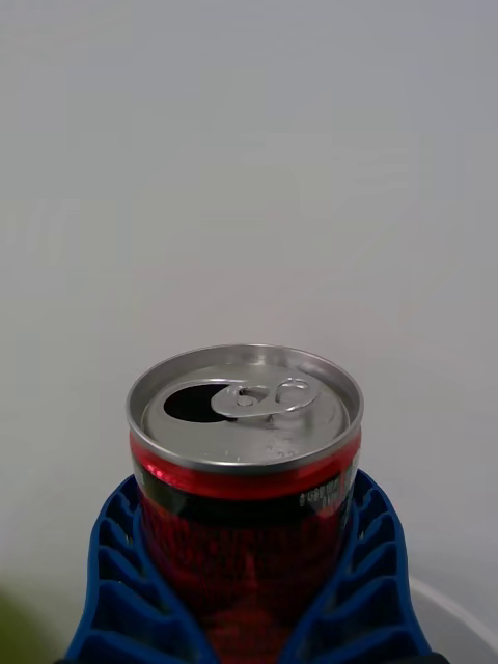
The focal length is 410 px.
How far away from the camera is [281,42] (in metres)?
0.164

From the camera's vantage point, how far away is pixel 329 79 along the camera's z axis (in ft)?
0.538

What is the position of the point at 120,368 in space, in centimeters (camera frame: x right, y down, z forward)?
(-6.1, 1.7, 19.6)

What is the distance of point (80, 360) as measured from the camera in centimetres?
19.7

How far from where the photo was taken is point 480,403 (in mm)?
188

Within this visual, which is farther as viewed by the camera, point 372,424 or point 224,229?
point 372,424

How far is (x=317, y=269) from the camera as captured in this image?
17.6 centimetres

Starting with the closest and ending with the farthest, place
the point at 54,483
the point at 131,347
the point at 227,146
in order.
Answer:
the point at 227,146 → the point at 131,347 → the point at 54,483

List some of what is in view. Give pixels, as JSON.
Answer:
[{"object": "red can", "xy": [247, 467]}]

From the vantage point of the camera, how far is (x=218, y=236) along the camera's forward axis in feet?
0.573

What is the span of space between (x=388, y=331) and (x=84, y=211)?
144 millimetres

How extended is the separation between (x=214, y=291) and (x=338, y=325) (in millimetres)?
58

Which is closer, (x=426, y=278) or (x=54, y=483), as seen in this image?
(x=426, y=278)

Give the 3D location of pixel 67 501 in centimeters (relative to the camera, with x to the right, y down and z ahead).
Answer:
(-9.9, 9.4, 22.4)

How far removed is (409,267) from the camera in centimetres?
17.4

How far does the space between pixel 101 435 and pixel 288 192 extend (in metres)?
0.150

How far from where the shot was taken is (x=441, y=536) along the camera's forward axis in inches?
8.39

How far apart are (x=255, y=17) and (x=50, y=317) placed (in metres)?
0.158
